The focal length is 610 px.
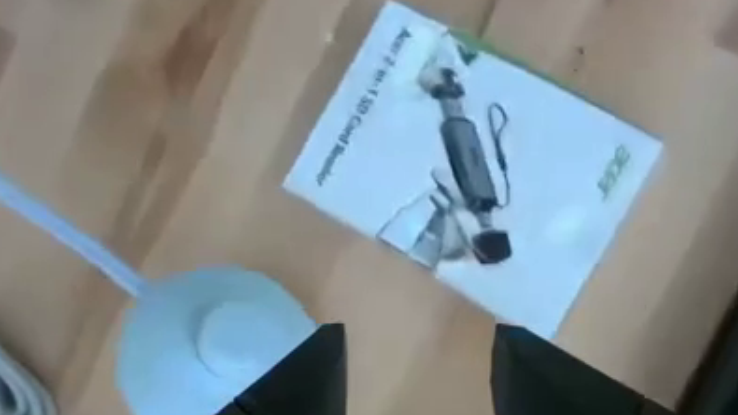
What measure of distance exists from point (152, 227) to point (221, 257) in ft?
0.11

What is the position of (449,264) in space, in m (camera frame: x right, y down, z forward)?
(0.030, 0.021, 0.224)

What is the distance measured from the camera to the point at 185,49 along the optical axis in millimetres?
265

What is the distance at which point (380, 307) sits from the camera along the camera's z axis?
0.793 ft

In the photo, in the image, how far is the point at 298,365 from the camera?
8.5 cm

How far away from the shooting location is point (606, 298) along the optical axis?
0.23 meters

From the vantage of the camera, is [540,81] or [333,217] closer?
[540,81]

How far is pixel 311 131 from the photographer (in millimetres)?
253

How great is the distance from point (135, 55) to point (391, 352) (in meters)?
0.17

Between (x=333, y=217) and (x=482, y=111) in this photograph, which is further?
(x=333, y=217)

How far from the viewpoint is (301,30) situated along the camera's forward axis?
25.8 cm

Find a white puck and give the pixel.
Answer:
(212, 354)

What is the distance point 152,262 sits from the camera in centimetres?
25.8

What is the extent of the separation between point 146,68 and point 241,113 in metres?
0.05

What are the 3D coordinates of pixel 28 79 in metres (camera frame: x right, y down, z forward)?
(-0.152, -0.057, 0.275)

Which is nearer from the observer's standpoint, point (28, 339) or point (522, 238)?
point (522, 238)

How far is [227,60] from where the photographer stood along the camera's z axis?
0.858 ft

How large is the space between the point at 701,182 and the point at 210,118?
0.20m
